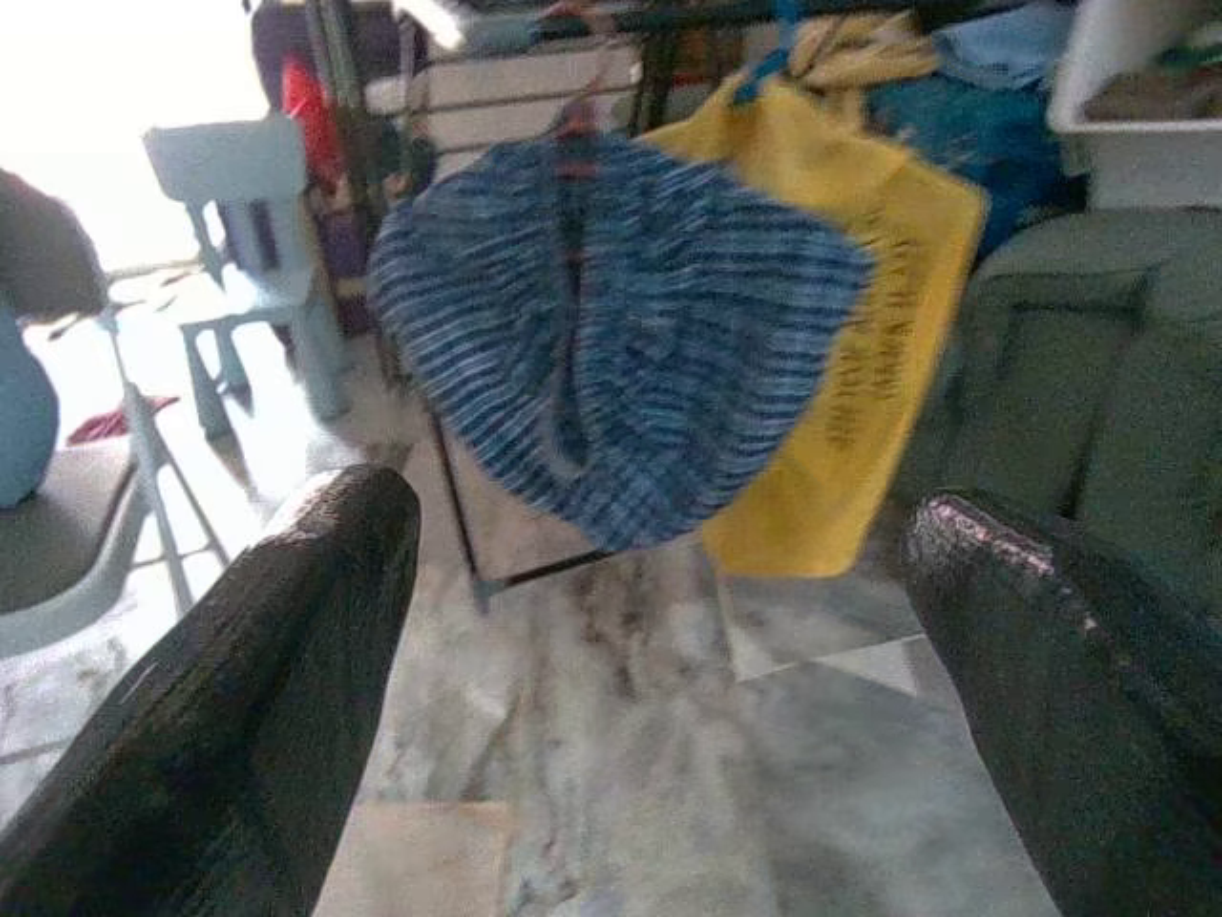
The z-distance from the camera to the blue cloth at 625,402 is 68.1 centimeters.
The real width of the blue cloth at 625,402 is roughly 37.0 centimeters.
